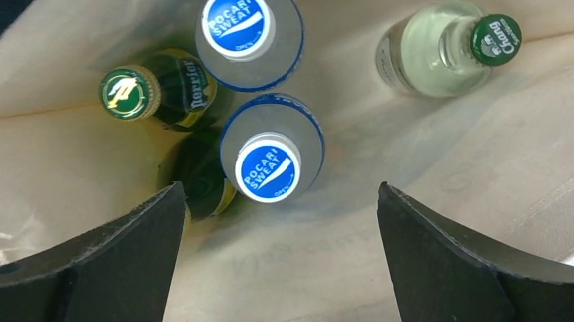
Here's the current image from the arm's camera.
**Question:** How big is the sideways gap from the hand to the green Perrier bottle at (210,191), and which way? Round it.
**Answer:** 5 centimeters to the left, roughly.

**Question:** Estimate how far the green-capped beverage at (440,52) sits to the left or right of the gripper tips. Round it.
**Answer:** Maybe 10 centimeters to the right.

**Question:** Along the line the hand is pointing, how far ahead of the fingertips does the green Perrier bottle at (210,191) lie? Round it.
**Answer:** 6 centimeters more.

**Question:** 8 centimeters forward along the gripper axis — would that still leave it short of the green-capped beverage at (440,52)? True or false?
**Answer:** True.

